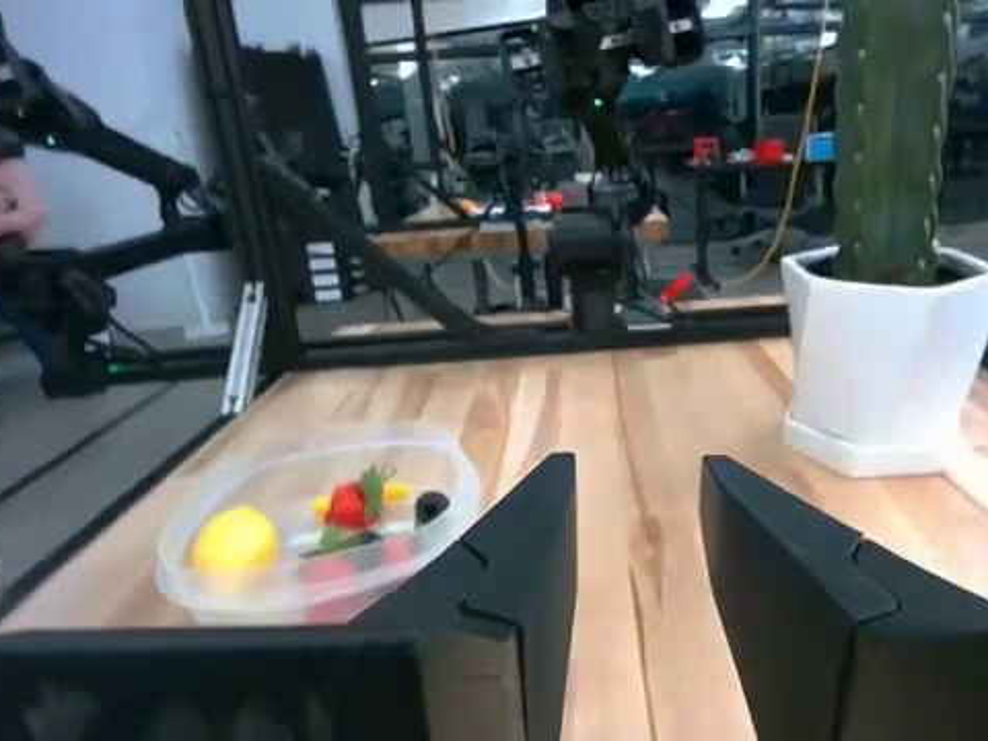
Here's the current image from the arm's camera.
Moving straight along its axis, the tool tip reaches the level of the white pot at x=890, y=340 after 12.3 in.
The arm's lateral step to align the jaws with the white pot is 7.1 in right.
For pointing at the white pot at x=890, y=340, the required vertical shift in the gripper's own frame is down.
